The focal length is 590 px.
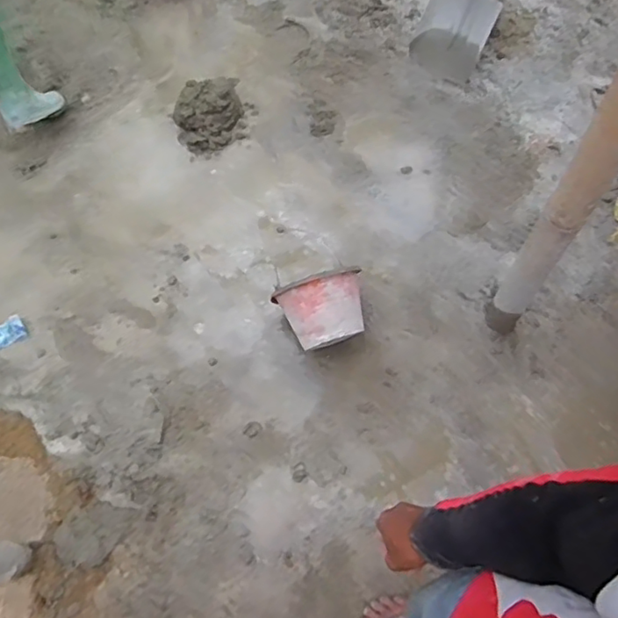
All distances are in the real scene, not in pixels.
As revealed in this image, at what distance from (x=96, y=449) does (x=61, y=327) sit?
0.339 metres

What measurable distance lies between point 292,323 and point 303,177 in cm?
48.7

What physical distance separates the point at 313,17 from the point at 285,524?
149.6 cm

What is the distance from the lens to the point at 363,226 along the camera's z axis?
1610mm

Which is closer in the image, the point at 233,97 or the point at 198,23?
the point at 233,97

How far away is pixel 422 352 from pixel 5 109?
1.261 metres

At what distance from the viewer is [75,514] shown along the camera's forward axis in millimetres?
1349

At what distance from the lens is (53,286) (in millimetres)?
1594

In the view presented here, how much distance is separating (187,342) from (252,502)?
0.429 m

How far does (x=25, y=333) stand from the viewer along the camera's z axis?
1.544 meters

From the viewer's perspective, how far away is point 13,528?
1.311 m

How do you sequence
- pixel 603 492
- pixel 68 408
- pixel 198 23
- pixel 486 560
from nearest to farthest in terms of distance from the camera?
pixel 603 492 → pixel 486 560 → pixel 68 408 → pixel 198 23

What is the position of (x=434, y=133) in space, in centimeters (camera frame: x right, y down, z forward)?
(37.0, -51.4, 170.6)

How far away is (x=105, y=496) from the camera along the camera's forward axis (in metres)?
1.372

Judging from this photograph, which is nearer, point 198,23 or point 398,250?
point 398,250

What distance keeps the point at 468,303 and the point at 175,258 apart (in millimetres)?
786

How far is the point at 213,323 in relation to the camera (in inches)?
60.67

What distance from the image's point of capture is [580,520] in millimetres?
400

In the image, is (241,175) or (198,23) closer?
(241,175)

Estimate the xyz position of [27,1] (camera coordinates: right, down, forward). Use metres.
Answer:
(-0.896, -0.981, 1.881)

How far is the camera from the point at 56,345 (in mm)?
1535

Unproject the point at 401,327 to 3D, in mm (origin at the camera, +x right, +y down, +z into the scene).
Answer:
(235, 47, 1496)

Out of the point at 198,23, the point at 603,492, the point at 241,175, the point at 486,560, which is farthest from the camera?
the point at 198,23
